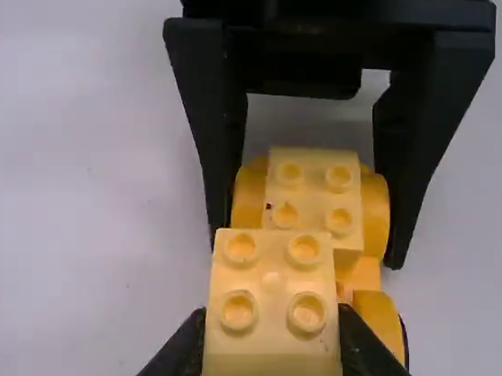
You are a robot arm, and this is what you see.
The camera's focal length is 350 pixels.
Input: Please report the left/right offset of the yellow brick near column 312, row 183 from the gripper. (Unit: centimetres) Answer in JSON. Use signs: + is right.
Output: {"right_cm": 1.3}
Input: Tell me whether the jaws would still fall short of the yellow brick near column 312, row 183 once pushed 5.2 cm along their axis. Answer in JSON.
Output: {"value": false}
Input: How far does the light yellow block near column 272, row 329 sit from the gripper fingertips, in centimetres? Answer in JSON.
Output: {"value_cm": 1.3}
